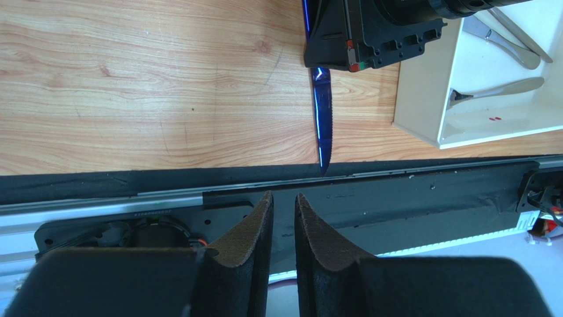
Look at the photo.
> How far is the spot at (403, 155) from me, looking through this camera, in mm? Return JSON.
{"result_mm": 351}
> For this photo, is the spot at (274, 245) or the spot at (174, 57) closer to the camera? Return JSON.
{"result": "spot at (174, 57)"}
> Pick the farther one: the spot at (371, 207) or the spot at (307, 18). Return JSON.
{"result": "spot at (371, 207)"}
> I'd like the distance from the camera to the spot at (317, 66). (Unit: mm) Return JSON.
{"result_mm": 249}
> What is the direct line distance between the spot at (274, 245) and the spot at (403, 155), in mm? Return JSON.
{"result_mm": 193}
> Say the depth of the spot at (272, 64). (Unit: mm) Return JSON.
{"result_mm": 265}
